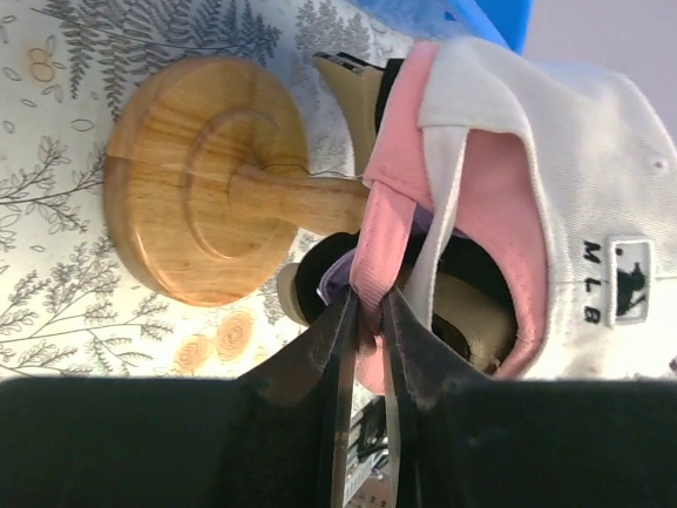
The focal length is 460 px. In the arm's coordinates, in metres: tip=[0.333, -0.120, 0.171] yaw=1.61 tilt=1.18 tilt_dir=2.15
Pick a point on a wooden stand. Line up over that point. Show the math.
Wooden stand: at (209, 188)
Going straight down, the gripper lands at: (61, 217)
Offset right in the image ≈ 0.066 m
Offset up in the image ≈ 0.000 m
Image right, in the arm's axes = (cos(yaw), sin(yaw)) = (cos(1.61), sin(1.61)) = (-0.039, 0.999)
Image up, in the arm's axes = (-sin(yaw), cos(yaw)) = (-0.999, -0.039)
Move = offset right × image right + offset up × image up = 0.066 × (-0.039, 0.999) + 0.000 × (-0.999, -0.039) = (-0.003, 0.066) m
Target = tip + move = (0.333, -0.120) + (-0.003, 0.066) = (0.330, -0.054) m
Length of the move = √((-0.003)² + 0.066²) = 0.066 m
Lined up already (within 0.02 m)? 0.066 ≥ 0.02, so no
